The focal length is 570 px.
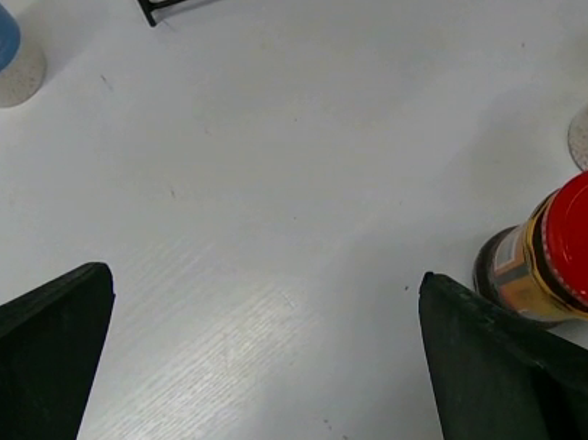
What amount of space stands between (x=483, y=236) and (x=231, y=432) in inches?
8.13

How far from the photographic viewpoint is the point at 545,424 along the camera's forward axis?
0.079 m

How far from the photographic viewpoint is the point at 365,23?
1.384ft

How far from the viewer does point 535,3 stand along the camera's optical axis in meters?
0.421

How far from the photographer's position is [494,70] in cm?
40.9

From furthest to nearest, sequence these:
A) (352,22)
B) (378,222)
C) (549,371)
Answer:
1. (352,22)
2. (378,222)
3. (549,371)

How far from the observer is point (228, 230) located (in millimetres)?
386

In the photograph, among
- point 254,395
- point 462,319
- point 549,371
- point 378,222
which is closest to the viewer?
point 549,371

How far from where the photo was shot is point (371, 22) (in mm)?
422

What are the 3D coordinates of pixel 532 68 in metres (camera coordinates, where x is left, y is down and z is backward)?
(-0.171, -0.109, -0.409)

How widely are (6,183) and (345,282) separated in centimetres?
25.0

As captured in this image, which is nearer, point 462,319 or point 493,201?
point 462,319

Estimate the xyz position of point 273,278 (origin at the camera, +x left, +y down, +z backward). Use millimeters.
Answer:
(14, 39, -378)

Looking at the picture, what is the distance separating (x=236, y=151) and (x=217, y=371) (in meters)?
0.150

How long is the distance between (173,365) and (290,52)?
236 millimetres

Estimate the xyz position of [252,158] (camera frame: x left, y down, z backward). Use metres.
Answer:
(0.029, -0.043, -0.399)

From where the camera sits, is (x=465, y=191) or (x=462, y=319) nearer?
(x=462, y=319)

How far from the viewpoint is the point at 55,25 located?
431 mm

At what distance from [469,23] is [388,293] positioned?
8.24 inches

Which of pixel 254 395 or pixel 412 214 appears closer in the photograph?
pixel 254 395

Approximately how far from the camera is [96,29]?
0.429 meters

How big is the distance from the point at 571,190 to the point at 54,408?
0.735 ft

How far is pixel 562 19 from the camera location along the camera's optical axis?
417 millimetres
